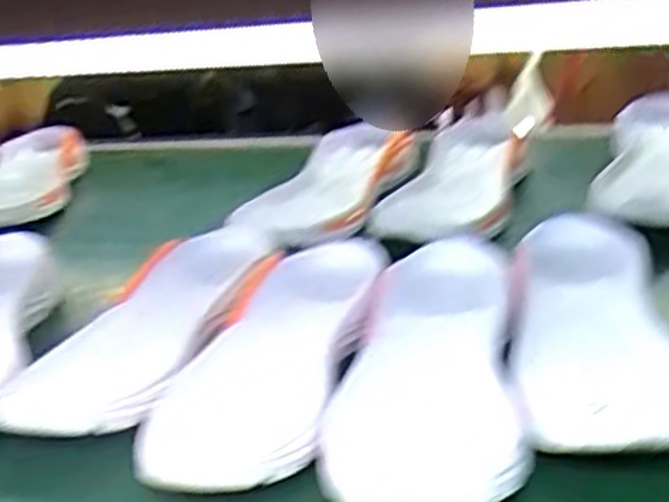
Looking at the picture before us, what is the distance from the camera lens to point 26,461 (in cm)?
47.9

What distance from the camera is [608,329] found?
0.52 metres

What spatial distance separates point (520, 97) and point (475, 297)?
1.06 m

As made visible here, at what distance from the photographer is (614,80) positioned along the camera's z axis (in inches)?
54.56

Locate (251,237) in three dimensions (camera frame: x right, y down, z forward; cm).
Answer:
(-6.8, -1.1, 71.6)

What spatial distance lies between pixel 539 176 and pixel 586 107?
0.63m

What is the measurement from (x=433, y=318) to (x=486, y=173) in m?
0.33

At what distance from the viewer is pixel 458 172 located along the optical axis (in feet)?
2.71

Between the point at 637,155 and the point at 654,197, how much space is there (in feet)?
0.43

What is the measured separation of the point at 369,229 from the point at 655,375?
0.31 m

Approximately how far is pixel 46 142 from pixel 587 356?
0.78 meters

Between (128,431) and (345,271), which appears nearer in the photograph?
(128,431)

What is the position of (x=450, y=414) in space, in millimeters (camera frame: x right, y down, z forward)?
(65, 92, 490)

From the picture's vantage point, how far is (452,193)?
2.608ft

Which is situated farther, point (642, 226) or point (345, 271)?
point (642, 226)

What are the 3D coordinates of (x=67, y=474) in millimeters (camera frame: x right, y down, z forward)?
(-145, 121, 469)

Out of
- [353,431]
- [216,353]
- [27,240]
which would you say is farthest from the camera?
[27,240]

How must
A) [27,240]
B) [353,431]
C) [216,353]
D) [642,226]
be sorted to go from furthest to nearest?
[27,240]
[642,226]
[216,353]
[353,431]

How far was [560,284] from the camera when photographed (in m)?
0.56

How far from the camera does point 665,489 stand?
406 millimetres

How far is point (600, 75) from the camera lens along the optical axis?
138.0cm

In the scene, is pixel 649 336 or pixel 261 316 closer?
pixel 649 336

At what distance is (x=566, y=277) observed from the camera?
56.6 cm
